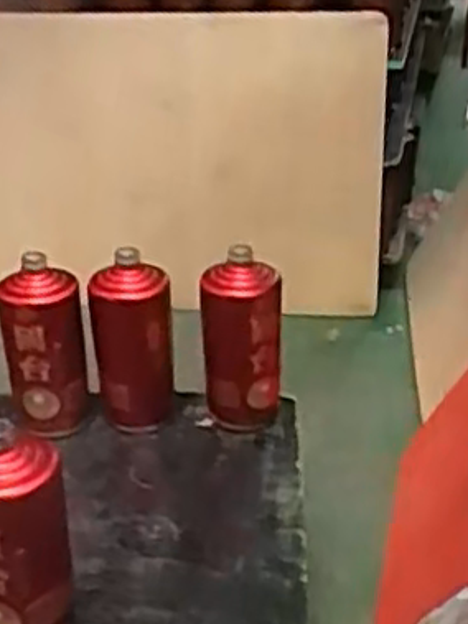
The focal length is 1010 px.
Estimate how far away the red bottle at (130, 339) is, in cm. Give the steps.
Edge pixels: (126, 247), (136, 431)
Real span ≈ 19.0 cm
Span in the image = √((136 - 126)² + (431 - 247)²) = 184 px
Depth = focal length · real span / span in the image = 1010 · 19.0 / 184 = 104.3 cm
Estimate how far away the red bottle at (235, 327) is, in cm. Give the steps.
Edge pixels: (240, 245), (240, 431)
Real span ≈ 19.0 cm
Span in the image = 431 - 245 = 186 px
Depth = focal length · real span / span in the image = 1010 · 19.0 / 186 = 103.2 cm
